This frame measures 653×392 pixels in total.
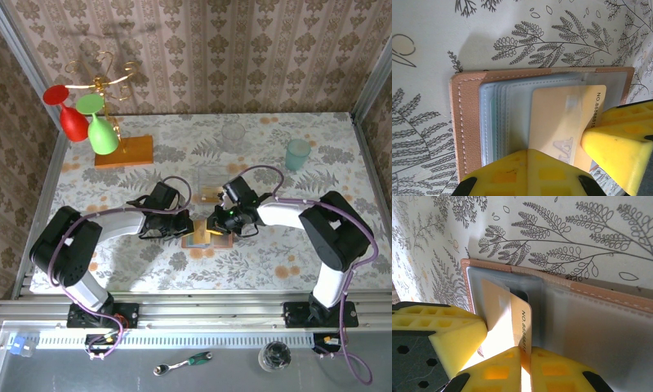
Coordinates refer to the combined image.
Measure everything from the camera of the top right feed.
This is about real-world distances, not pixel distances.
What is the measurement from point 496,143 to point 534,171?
0.083 feet

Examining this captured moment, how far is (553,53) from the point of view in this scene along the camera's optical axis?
10.0 cm

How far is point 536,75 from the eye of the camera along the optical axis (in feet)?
0.300

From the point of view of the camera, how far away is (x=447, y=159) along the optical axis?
81 millimetres

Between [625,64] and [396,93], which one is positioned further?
[625,64]

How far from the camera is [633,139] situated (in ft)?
0.275

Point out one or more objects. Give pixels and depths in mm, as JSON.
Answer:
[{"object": "tan card", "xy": [556, 119], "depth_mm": 100}]

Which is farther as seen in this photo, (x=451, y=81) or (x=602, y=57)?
(x=602, y=57)

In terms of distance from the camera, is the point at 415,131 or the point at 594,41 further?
the point at 594,41

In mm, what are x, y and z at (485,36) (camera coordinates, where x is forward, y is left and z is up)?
(74, 17, 28)

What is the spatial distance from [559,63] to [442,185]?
97mm

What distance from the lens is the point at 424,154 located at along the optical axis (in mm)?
74

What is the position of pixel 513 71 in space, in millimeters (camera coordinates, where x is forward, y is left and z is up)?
(83, 4, 13)

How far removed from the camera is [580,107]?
107 mm

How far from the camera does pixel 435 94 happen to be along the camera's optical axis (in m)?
0.069

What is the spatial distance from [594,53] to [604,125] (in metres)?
0.055

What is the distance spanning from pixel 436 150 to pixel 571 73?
0.290ft

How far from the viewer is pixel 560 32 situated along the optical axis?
0.326 ft
